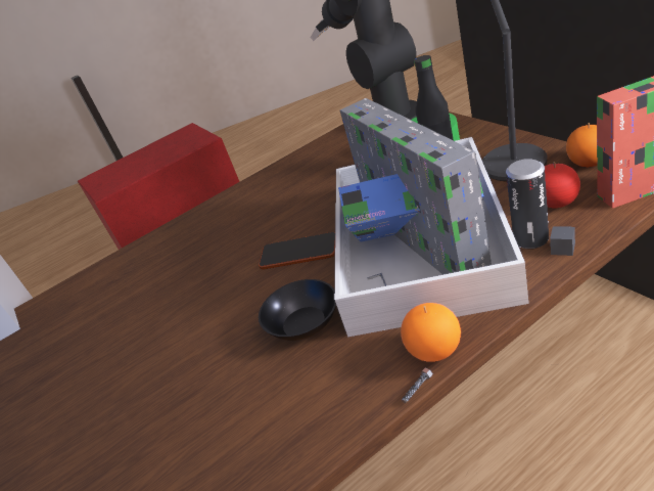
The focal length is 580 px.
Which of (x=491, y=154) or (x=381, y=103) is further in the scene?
(x=381, y=103)

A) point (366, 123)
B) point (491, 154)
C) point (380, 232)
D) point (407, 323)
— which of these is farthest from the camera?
point (491, 154)

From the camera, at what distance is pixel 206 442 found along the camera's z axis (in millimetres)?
766

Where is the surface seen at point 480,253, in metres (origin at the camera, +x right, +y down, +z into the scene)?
(0.221, 0.011, 0.832)

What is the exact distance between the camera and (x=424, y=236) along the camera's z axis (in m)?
0.89

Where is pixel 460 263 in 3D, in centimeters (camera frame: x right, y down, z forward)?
(19.0, 2.5, 82.3)

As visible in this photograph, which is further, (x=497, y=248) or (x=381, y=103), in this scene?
(x=381, y=103)

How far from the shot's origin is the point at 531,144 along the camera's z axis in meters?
1.10

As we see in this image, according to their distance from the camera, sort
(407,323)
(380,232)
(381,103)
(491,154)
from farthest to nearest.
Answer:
(381,103) > (491,154) > (380,232) > (407,323)

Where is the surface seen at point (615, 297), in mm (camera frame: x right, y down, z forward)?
(779, 139, 1561)

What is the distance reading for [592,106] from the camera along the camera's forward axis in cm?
135.9

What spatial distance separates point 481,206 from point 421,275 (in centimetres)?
16.9

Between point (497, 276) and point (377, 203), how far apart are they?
0.21 meters

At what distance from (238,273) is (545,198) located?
21.22 inches

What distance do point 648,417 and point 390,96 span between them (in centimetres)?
90.3

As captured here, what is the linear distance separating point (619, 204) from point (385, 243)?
0.38 m

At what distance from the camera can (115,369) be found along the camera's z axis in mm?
936

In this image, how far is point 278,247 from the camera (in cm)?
107.8

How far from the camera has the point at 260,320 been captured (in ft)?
2.87

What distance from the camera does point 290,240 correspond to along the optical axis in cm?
108.3

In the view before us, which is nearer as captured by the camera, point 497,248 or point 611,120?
point 611,120

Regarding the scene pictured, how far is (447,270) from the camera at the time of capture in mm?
875

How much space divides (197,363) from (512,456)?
30.54 inches
